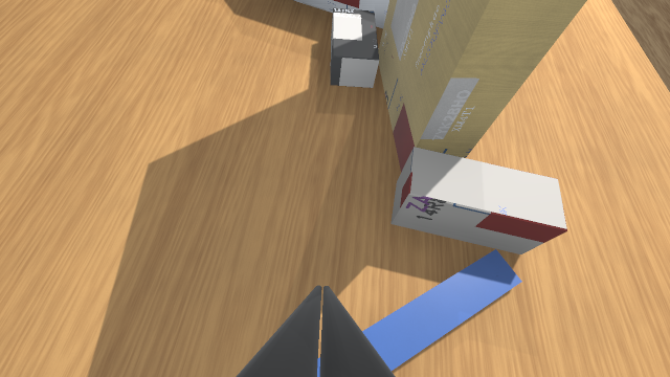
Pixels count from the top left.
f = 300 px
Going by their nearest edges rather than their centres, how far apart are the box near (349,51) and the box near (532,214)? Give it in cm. 10.2
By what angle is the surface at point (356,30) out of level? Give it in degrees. 0
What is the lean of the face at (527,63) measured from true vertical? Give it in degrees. 0
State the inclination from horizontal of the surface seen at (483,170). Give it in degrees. 0
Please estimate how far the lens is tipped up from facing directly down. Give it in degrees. 30
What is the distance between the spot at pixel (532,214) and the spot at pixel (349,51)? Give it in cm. 18.6
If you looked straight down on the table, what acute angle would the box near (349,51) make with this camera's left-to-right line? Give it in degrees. 90
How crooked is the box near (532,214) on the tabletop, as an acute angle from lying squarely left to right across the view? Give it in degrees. 13
